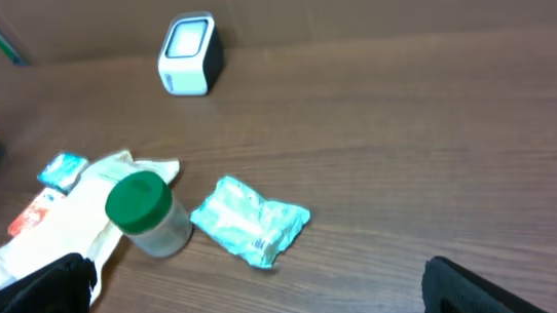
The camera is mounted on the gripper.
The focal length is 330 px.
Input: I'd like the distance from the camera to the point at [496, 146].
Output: 0.389 metres
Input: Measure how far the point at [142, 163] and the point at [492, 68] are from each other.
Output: 0.514 metres
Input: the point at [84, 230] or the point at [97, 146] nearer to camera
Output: the point at [84, 230]
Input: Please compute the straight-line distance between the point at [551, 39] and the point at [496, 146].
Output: 0.233 metres
